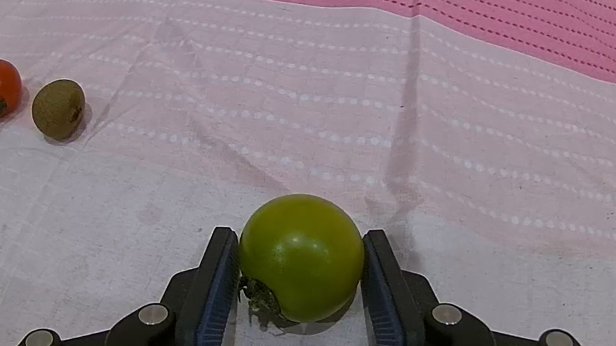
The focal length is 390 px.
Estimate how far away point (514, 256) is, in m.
0.121
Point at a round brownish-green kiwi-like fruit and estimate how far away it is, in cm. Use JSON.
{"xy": [58, 106], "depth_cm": 14.4}
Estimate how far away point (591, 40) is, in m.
0.214
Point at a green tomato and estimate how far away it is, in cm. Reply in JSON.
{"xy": [301, 246], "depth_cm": 9.5}
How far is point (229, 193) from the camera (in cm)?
13.9
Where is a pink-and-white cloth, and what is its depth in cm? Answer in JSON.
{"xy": [552, 148], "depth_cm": 15.2}
